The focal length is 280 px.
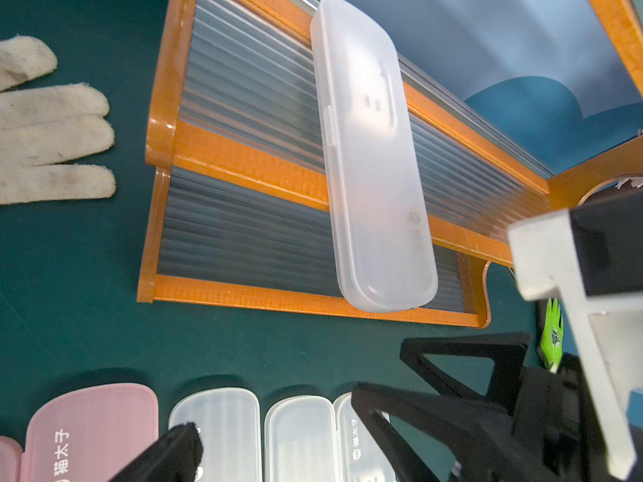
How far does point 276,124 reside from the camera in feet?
0.59

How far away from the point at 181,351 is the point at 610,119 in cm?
80.2

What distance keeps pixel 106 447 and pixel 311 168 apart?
0.23 m

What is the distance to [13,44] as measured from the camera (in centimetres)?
25.4

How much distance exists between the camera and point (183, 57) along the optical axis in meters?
0.14

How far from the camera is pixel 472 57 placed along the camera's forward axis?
1.461 ft

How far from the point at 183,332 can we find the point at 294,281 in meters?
0.12

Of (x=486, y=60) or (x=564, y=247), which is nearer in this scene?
(x=564, y=247)

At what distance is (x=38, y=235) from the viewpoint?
8.96 inches

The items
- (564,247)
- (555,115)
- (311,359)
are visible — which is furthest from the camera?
(555,115)

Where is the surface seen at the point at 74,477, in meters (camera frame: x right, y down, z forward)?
(-0.164, 0.147, 0.183)

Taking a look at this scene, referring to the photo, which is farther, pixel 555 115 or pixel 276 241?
pixel 555 115

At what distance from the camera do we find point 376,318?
0.37m

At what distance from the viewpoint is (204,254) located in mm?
271

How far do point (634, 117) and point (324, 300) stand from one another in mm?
698

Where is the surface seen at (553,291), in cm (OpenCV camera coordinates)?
(7.4, 1.5, 8.5)

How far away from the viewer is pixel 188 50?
146 mm

